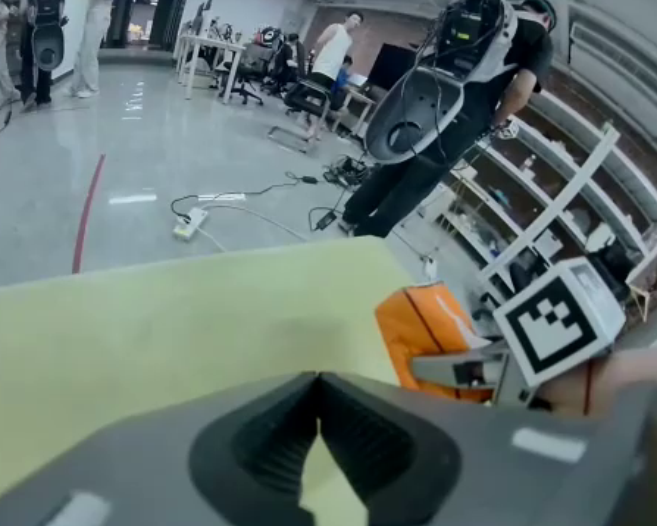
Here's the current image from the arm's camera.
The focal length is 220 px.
(1) Please report the distance between the lens and the packet at (422,331). Use m.
Solution: 0.226 m
(2) distance camera the spot at (479,238)
Use m.
Solution: 2.230 m
(3) How far is the spot at (215,103) from where the picture was taken (m)?
Solution: 2.160 m
(4) Which one is closer to the lens, the spot at (156,177) or the spot at (306,366), in this image?
Solution: The spot at (306,366)
(5) Please tell me the depth of the spot at (275,163) as seen from the camera. Use m.
Solution: 1.635 m
(6) Tell me the distance between the packet at (422,331) and the spot at (356,409). Use m.
Solution: 0.170 m
(7) Going by depth from the camera, is the spot at (168,401) the nearer one relative to the spot at (356,409)? Answer yes or no.
Solution: No
